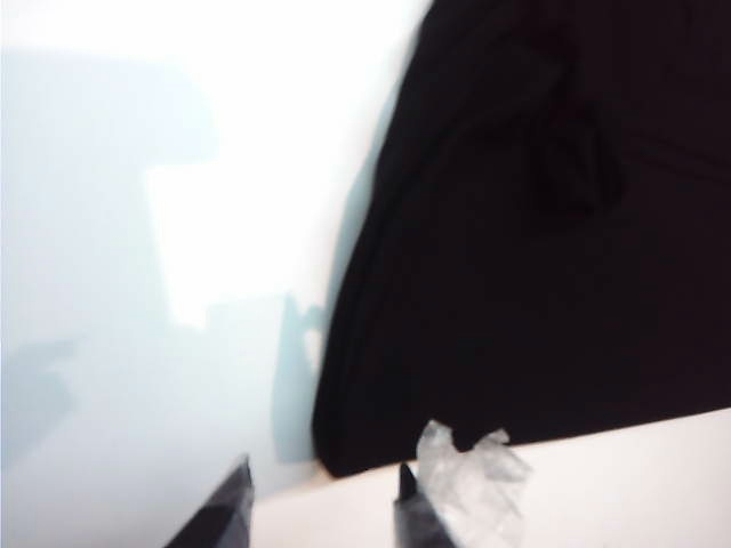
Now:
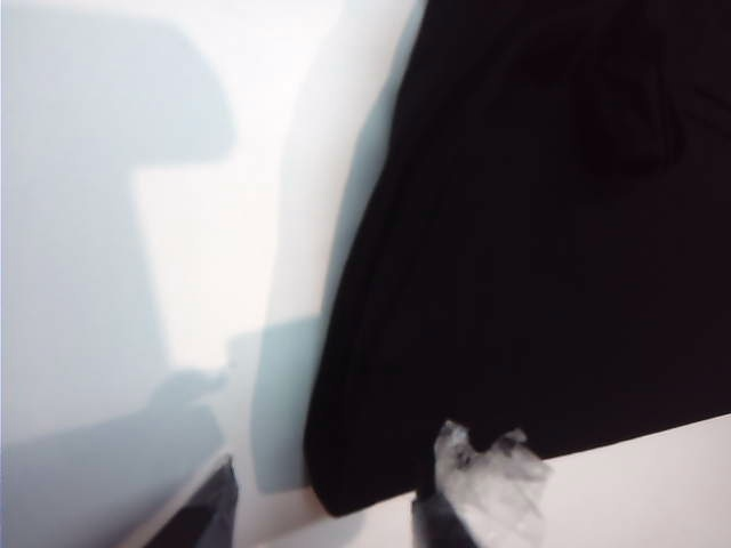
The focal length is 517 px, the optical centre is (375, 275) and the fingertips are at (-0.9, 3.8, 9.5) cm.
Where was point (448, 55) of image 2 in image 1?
[416, 133]
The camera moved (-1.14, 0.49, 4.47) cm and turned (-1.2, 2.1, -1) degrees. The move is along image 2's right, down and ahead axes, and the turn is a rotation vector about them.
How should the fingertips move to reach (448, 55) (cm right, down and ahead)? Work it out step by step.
Match in image 1: (416, 133)
Lens distortion: small
With the camera's turn undone = (416, 133) rotated by (1.2, -2.1, 1) degrees = (400, 122)
Disparity in y = 122 - 55 = 67 px
Pixels from centre = 122 - 275 = -153 px
Depth = (focal length × move down - pixels from centre × move ahead) / disparity = (517 × 0.49 - (-153) × 4.47) / 67 = (253.33 - (-683.91)) / 67 = 937.24 / 67 = 14.0 cm
Right of the camera = (x - centre x) × depth / focal length = (448 - 375) × 14.0 / 517 = 2.0 cm
Down from the camera = (y - centre y) × depth / focal length = (55 - 275) × 14.0 / 517 = -6.0 cm
From the fingertips = (right, down, depth) - fingertips = (2.0, -6.0, 14.0) - (-0.9, 3.8, 9.5) = (2.9, -9.8, 4.5) cm
Between the fingers? no
